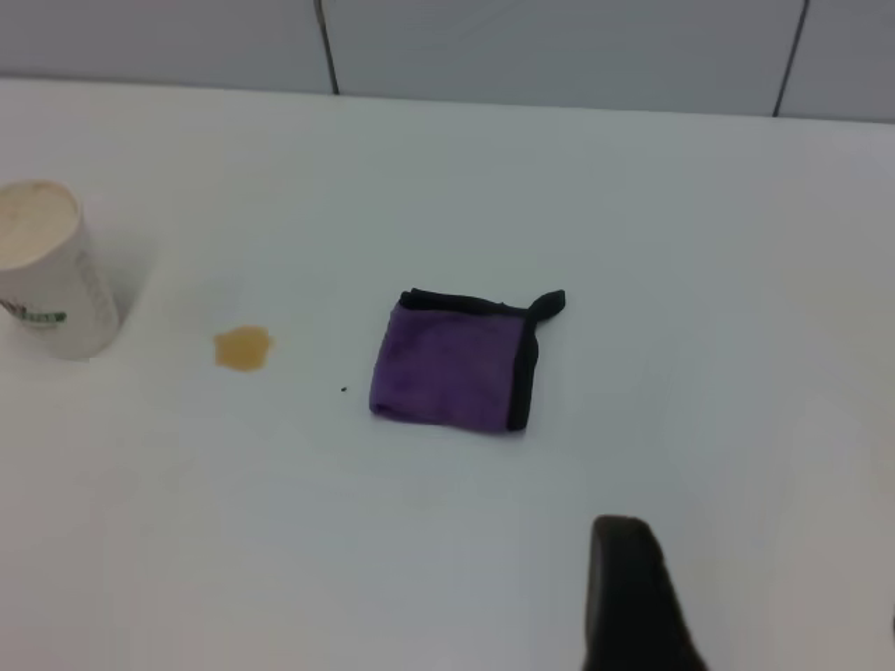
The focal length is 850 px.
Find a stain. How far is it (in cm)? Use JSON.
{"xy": [241, 348], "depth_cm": 63.7}
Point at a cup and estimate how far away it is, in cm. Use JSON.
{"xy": [53, 290], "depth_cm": 57.0}
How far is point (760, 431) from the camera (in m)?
0.57
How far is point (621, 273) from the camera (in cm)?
65.7
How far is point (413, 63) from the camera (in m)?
0.77
